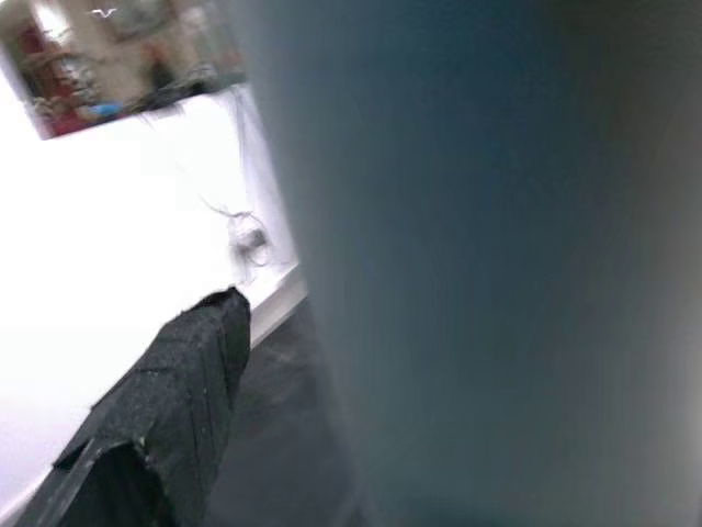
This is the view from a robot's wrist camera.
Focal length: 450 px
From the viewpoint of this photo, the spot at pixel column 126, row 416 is 6.6 cm away.
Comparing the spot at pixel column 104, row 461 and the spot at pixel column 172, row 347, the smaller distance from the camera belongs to the spot at pixel column 104, row 461.
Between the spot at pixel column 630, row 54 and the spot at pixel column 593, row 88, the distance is 0.6 cm.
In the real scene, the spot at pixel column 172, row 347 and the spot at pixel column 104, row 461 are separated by 2.4 cm, point to point.
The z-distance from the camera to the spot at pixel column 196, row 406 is 7.2 cm.
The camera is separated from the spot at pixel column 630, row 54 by 6.4 cm.
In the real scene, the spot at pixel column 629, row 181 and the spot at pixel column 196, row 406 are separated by 8.5 cm, point to point.
